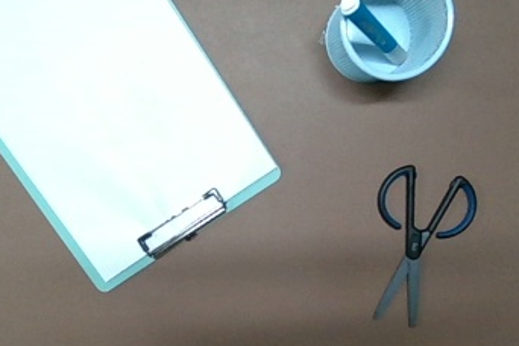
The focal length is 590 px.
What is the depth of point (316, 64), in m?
0.560
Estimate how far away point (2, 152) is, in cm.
58.1
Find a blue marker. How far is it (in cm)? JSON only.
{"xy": [354, 9], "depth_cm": 44.3}
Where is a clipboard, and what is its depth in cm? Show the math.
Location: (70, 55)
Opposite edges: (5, 159), (192, 34)
Apparent size = √((192 − 5)² + (159 − 34)²) = 225 px
Physical size ≈ 22.1 cm
Depth = focal length × physical size / apparent size = 590 × 22.1 / 225 = 58.0 cm
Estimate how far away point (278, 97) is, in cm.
56.7
